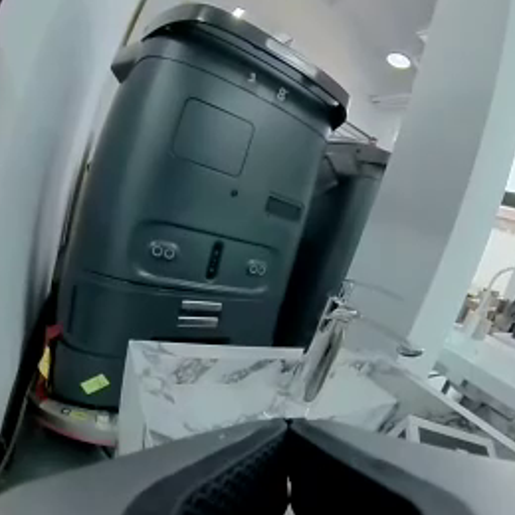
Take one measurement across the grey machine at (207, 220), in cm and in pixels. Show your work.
Actual size ≈ 51.6 cm
Edge pixels: (83, 189), (298, 244)
Size in the image = sqrt((298 - 83)^2 + (244 - 189)^2) = 222 px
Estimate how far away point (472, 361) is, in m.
0.743
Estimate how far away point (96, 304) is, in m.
0.559
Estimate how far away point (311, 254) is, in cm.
111.1
